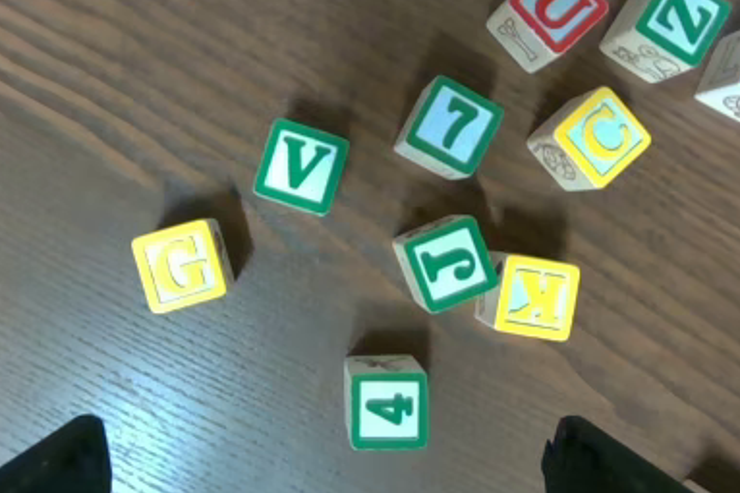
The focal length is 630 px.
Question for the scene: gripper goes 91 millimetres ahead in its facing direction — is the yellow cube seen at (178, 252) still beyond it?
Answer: Yes
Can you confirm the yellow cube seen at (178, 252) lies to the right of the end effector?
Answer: No
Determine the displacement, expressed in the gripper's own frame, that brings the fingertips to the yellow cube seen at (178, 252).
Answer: 54 millimetres left, 40 millimetres down, 140 millimetres forward
